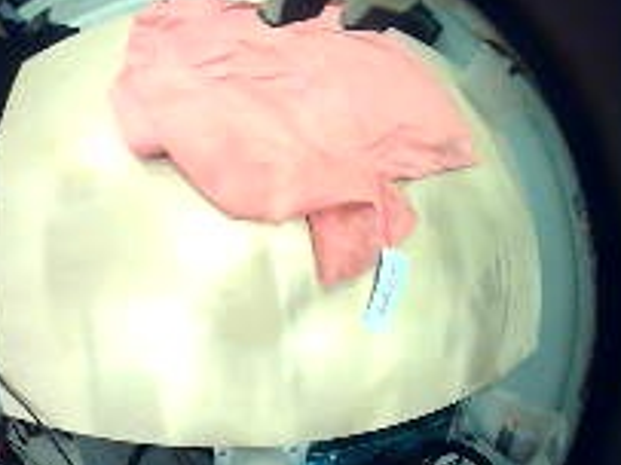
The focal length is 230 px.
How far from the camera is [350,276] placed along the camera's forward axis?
0.26 meters

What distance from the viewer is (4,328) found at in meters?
0.10

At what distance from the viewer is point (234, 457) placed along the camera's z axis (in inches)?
7.66

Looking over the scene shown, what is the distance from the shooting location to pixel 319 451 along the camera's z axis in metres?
0.27

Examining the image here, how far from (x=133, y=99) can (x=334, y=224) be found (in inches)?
11.64

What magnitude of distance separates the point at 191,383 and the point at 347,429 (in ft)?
0.69

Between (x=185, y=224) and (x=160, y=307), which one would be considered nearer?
(x=160, y=307)

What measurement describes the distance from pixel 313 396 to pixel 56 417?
357 mm

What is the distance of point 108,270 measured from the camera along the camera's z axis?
0.18 m

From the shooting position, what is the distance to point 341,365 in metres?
0.25

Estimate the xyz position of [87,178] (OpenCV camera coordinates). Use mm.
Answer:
(-256, -91, 198)

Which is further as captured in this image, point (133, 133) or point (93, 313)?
point (133, 133)

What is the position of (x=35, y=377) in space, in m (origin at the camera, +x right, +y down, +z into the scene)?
(-0.338, 0.178, 0.100)

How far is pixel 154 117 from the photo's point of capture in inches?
9.19

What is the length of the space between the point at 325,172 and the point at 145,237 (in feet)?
0.69

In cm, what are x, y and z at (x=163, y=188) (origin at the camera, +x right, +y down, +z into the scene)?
(-15.6, -6.0, 22.8)

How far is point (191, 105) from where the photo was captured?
0.25 meters

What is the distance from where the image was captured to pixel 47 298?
141 mm

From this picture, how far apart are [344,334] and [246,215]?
0.17 m

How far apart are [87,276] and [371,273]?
13.32 inches

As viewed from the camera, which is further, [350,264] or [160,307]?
[350,264]
